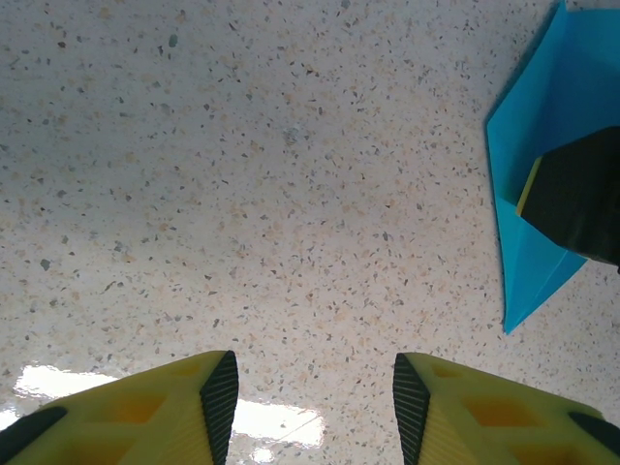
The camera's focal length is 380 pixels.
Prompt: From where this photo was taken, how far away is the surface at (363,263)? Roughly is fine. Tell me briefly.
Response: Looks like 8 inches.

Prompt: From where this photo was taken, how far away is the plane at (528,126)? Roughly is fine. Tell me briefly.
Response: Looks like 9 inches.

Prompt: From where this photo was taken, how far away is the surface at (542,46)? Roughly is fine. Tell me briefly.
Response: Looks like 9 inches.

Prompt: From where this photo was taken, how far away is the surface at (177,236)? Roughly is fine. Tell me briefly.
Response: Looks like 7 inches.

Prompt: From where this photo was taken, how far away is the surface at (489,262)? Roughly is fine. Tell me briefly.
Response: Looks like 9 inches.

